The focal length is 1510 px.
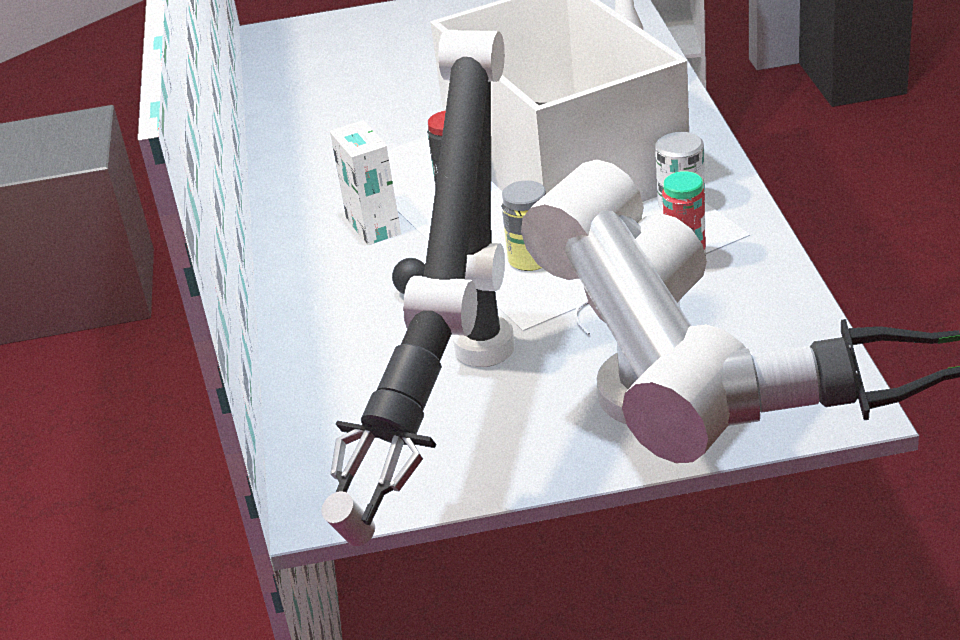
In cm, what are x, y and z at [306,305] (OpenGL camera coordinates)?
(-26.0, 2.2, -226.8)

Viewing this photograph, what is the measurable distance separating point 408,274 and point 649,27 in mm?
947

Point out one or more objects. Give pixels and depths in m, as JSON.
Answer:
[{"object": "box", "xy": [366, 182], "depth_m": 2.323}]

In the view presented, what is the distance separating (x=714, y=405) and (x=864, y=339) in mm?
200

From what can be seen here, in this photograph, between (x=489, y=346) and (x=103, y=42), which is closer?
(x=489, y=346)

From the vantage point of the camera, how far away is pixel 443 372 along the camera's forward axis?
82.68 inches

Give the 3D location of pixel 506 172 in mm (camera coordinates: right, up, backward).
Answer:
(42, 236, -2419)

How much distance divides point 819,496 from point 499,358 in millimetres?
1226

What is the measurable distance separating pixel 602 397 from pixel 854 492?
1.276 metres

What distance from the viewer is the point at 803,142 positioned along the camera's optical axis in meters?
4.212

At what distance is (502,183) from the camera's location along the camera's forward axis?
245.3 cm

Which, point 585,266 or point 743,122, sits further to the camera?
point 743,122

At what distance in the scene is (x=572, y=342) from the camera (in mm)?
2124

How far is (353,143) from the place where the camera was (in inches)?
91.37

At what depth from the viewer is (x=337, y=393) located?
2.088 m

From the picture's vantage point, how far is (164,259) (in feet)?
13.373

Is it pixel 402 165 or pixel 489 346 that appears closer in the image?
pixel 489 346

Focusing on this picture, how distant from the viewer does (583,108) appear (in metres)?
2.254
